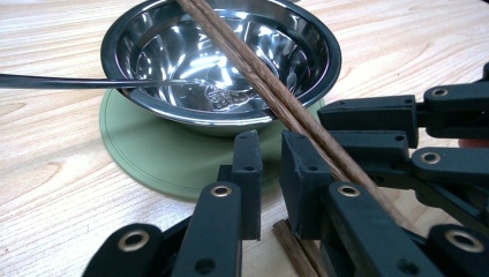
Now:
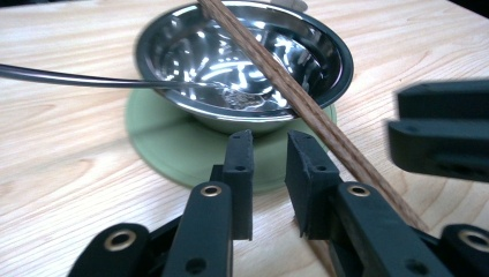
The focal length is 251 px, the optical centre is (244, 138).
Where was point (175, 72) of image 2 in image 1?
[150, 70]
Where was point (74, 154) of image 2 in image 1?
[43, 156]
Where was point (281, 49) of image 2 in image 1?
[265, 41]
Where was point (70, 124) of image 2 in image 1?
[41, 123]
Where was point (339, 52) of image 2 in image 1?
[327, 46]
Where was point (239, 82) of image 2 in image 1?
[221, 78]
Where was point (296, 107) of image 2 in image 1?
[275, 108]
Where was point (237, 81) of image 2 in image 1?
[219, 77]
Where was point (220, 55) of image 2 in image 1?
[200, 50]
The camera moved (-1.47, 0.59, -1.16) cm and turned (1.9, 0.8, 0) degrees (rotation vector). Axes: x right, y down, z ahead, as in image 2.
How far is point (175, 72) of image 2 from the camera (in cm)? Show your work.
Same point in image 1: (150, 70)
Lens distortion: small
Without the rotation = (150, 70) rotated by (-1.9, -0.8, 0) degrees = (147, 79)
Disparity in x = 147 - 175 = -28 px
Pixels from centre = 147 - 244 = -97 px
Depth = (focal length * move right - pixels from centre * move ahead) / disparity = (251 * (-1.47) - (-97) * (-1.16)) / (-28) = (-368.97 - 112.52) / (-28) = -481.49 / (-28) = 17.2 cm
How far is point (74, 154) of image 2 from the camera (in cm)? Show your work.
Same point in image 1: (43, 156)
Lens distortion: small
Without the rotation = (43, 156) rotated by (-1.9, -0.8, 0) degrees = (37, 165)
Disparity in x = 37 - 74 = -37 px
Pixels from centre = 37 - 244 = -207 px
Depth = (focal length * move right - pixels from centre * move ahead) / disparity = (251 * (-1.47) - (-207) * (-1.16)) / (-37) = (-368.97 - 240.12) / (-37) = -609.09 / (-37) = 16.5 cm
